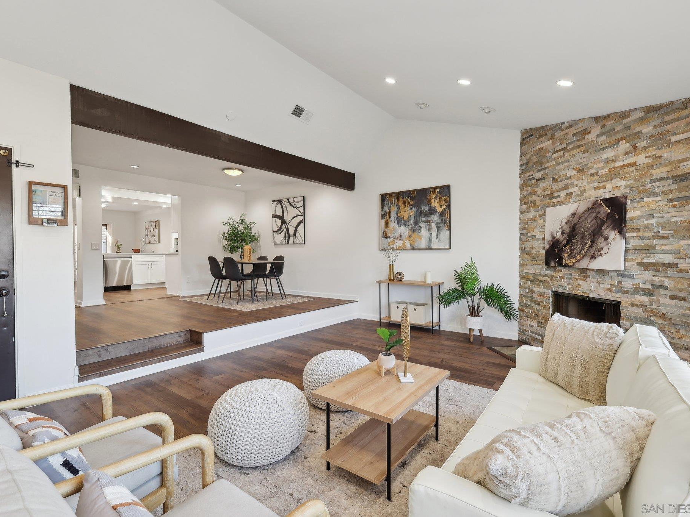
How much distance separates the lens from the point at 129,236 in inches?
437

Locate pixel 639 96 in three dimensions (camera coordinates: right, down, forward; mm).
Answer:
(2597, -1438, 3126)

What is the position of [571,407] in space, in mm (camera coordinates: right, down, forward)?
(1205, 791, 1880)

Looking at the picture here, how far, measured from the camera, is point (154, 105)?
3568mm

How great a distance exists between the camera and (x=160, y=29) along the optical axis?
3.01 m

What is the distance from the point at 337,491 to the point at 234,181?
263 inches

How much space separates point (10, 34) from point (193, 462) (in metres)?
3.27

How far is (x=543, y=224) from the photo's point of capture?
4.46 meters

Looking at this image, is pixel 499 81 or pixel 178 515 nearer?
pixel 178 515

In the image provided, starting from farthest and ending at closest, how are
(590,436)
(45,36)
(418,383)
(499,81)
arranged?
(499,81) > (45,36) > (418,383) > (590,436)

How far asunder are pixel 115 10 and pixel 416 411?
149 inches

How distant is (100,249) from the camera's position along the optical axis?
6.34 m

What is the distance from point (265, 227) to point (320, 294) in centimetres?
220

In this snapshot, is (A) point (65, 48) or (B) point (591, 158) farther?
(B) point (591, 158)

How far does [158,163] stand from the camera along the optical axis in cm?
581

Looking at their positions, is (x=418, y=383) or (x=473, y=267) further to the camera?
(x=473, y=267)

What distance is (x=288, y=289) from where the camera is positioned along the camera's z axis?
26.0 feet

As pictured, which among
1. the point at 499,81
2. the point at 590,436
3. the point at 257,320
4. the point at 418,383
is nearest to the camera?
the point at 590,436

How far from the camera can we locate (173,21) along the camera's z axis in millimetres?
3002

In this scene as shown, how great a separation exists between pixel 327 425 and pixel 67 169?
9.92 ft

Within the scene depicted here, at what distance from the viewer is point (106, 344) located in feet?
11.9

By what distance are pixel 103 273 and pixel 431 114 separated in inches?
266

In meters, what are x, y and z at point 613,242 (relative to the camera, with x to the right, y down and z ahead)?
(2.76, -0.16, 3.64)
